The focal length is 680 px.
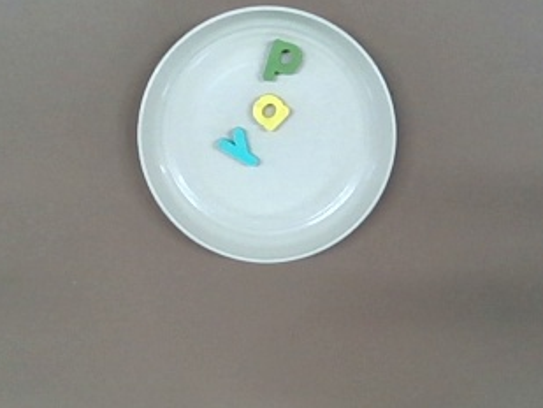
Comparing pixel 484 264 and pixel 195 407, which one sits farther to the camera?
pixel 195 407

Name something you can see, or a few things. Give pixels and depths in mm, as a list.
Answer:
- beige plate [311, 197]: 555 mm

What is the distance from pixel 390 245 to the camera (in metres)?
0.570

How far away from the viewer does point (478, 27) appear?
1.716 ft

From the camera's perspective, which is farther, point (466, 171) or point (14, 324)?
point (14, 324)

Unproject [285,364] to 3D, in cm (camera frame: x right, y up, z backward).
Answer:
(1.2, -14.3, -60.1)

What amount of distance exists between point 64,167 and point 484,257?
1.170 ft

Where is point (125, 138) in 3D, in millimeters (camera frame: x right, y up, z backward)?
(-118, 53, -548)

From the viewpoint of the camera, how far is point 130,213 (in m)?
0.565

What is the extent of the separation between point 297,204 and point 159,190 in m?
0.113

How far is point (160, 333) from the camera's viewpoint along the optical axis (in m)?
0.594

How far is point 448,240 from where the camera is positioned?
569mm

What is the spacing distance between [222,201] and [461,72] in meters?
0.214

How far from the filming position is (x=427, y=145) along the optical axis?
547 mm

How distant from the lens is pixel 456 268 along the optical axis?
0.575 meters

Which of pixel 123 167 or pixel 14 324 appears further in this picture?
pixel 14 324

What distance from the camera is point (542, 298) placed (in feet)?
1.907

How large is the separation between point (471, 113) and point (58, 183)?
1.111 ft
